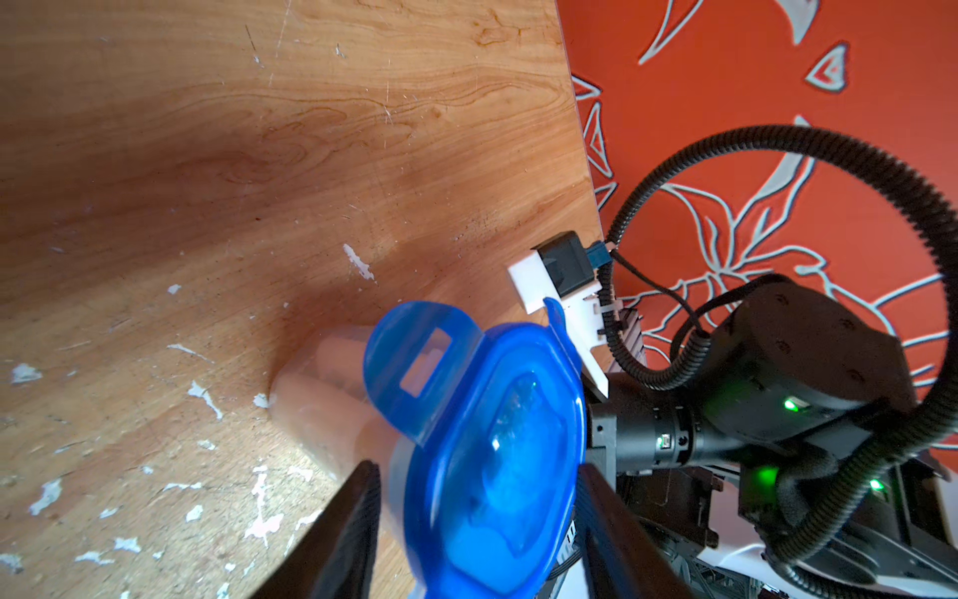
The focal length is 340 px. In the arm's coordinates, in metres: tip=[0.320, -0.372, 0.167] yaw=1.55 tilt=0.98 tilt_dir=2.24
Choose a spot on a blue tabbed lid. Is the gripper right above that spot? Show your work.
Blue tabbed lid: pixel (490, 417)
Going straight down, the gripper lands at: (484, 479)
Error right in the picture ≈ -0.002 m
Error up in the picture ≈ 0.018 m
Picture right, in the arm's axes = (cos(yaw), sin(yaw)) = (cos(1.55), sin(1.55)) = (0.021, 1.000)
Picture up, in the arm's axes = (-sin(yaw), cos(yaw)) = (-1.000, 0.021)
Move = error right × picture right + error up × picture up = -0.002 × (0.021, 1.000) + 0.018 × (-1.000, 0.021) = (-0.018, -0.002) m
Goal = tip + move = (0.320, -0.372) + (-0.018, -0.002) = (0.302, -0.374) m
Length of the move = √((-0.018)² + (-0.002)²) = 0.018 m
Lined up (within 0.02 m)? 0.018 < 0.02, so yes
